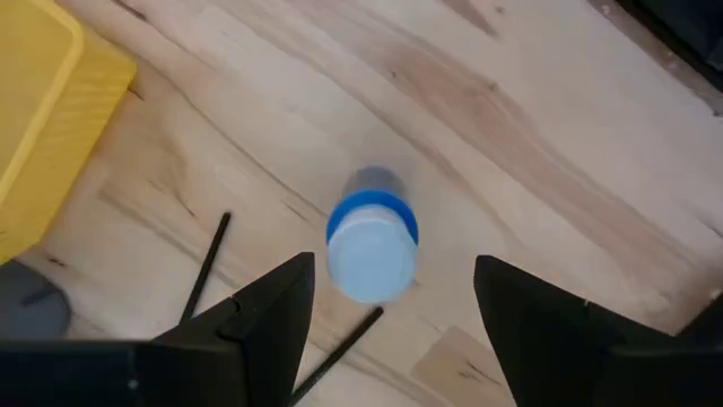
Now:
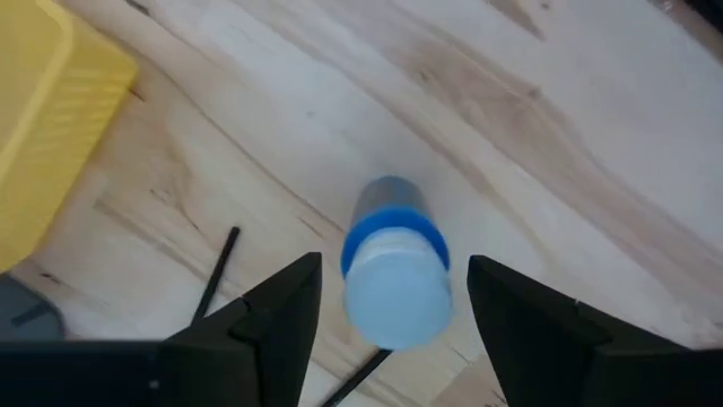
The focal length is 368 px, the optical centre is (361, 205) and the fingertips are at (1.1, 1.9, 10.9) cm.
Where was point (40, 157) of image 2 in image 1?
[49, 149]
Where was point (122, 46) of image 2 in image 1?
[122, 50]
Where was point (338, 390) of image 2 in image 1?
[323, 362]
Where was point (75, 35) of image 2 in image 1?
[83, 40]
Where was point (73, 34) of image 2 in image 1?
[82, 40]
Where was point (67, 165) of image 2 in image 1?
[73, 157]
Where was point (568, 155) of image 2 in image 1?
[525, 142]
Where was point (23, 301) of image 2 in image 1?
[30, 283]
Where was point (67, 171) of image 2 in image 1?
[73, 162]
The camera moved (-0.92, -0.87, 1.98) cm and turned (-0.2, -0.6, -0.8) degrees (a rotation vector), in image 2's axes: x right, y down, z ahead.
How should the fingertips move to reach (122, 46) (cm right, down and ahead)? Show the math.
In image 1: (122, 50)
Lens distortion: small
Corrected for the turn = (122, 50) rotated by (0.2, 0.6, 0.8) degrees = (129, 46)
Parallax in x = 129 - 122 = 7 px, too small to triangulate
Depth ~ 17.9 cm
Right of the camera ~ -11.8 cm
Down from the camera ~ -7.8 cm
From the fingertips = (right, down, depth) - fingertips = (-11.8, -7.8, 17.9) - (1.1, 1.9, 10.9) = (-12.9, -9.7, 7.0) cm
Between the fingers? no
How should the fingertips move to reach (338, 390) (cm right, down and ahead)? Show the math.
In image 1: (323, 362)
Lens distortion: small
Corrected for the turn = (323, 362) rotated by (0.2, 0.6, 0.8) degrees = (325, 360)
Parallax in y = 360 - 390 = -30 px
Pixels from centre = 360 - 205 = 155 px
Depth = (focal length * move down - pixels from centre * move ahead) / parallax = (368 * (-0.87) - 155 * 1.98) / (-30) = (-320.16 - 306.9) / (-30) = -627.06 / (-30) = 20.9 cm
Right of the camera = (x - centre x) * depth / focal length = (338 - 361) * 20.9 / 368 = -1.3 cm
Down from the camera = (y - centre y) * depth / focal length = (390 - 205) * 20.9 / 368 = 10.5 cm
From the fingertips = (right, down, depth) - fingertips = (-1.3, 10.5, 20.9) - (1.1, 1.9, 10.9) = (-2.4, 8.6, 10.0) cm
Between the fingers? no
